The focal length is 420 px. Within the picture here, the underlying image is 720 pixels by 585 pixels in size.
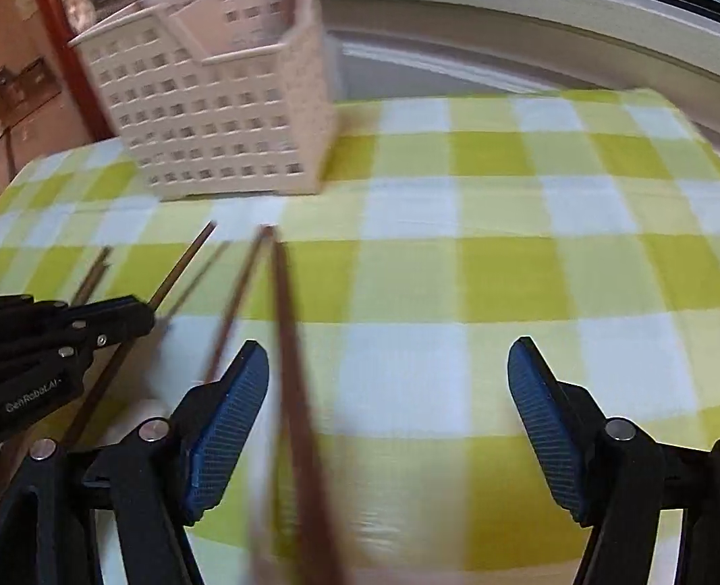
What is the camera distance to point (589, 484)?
0.218ft

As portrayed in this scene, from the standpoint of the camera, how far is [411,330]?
199 mm

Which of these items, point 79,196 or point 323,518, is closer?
point 323,518

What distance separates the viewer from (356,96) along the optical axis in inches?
24.61

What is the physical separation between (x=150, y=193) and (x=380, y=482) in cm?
28.7

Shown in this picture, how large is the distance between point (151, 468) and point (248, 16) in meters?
0.284

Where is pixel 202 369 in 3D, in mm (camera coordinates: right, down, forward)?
(-81, 41, 203)

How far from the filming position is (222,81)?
20.7 cm

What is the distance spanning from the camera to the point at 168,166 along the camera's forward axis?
26.8 cm

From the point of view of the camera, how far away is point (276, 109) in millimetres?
221

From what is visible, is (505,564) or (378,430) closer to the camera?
(505,564)

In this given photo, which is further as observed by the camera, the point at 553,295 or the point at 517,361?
the point at 553,295

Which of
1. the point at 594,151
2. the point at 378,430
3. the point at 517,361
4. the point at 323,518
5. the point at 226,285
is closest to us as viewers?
the point at 517,361

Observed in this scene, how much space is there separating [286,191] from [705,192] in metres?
0.307

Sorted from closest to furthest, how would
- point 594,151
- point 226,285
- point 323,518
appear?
point 323,518 → point 226,285 → point 594,151

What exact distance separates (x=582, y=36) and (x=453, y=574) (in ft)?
1.470

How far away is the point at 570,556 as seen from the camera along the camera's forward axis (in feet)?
0.402

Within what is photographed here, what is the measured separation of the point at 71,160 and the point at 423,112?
41.4 centimetres

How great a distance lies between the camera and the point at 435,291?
211 mm

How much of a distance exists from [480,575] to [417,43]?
563 mm

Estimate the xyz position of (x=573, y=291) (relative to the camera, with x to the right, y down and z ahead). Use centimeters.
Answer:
(11.0, 0.1, 19.6)

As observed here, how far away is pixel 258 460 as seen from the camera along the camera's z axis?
0.556ft

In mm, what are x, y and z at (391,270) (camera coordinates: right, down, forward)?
(17, -12, 224)
